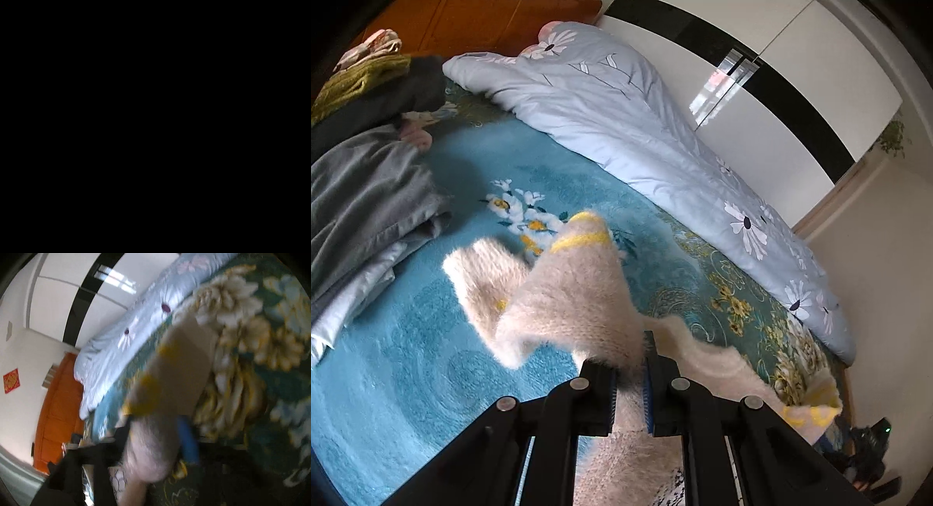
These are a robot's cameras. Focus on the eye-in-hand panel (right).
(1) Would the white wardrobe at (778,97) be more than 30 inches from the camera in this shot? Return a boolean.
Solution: true
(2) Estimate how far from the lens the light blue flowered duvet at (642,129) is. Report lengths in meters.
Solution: It's roughly 0.590 meters from the lens.
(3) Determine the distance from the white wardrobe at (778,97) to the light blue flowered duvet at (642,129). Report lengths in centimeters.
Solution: I'd say 121.9 centimeters.
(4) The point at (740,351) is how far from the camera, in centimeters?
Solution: About 33.9 centimeters from the camera.
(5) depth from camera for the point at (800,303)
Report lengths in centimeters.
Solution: It's roughly 52.1 centimeters from the lens.
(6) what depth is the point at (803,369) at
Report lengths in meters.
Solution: The point at (803,369) sits about 0.420 meters away.
